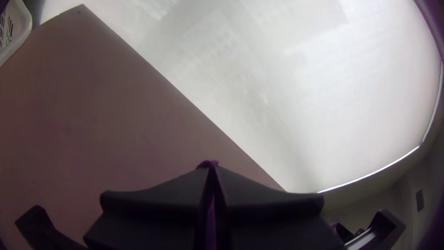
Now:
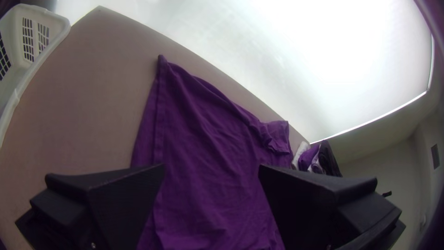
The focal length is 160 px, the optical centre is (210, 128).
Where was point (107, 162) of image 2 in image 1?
out of view
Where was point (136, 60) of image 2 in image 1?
[110, 118]
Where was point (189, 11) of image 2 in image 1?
[201, 42]
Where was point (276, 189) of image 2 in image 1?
on the gripper
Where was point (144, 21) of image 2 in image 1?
[137, 42]
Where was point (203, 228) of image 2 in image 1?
out of view
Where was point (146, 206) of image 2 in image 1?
on the gripper
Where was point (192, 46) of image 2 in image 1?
[192, 90]
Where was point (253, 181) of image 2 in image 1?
out of view
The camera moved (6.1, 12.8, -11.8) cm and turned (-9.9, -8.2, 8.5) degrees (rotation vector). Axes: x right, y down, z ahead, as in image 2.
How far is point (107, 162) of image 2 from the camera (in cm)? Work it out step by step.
In image 1: out of view, so can't triangulate
Depth ≈ 22.3 cm
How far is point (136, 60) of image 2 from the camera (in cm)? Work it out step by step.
In image 1: (110, 118)
Lens distortion: too large to triangulate
Depth ≈ 31.8 cm
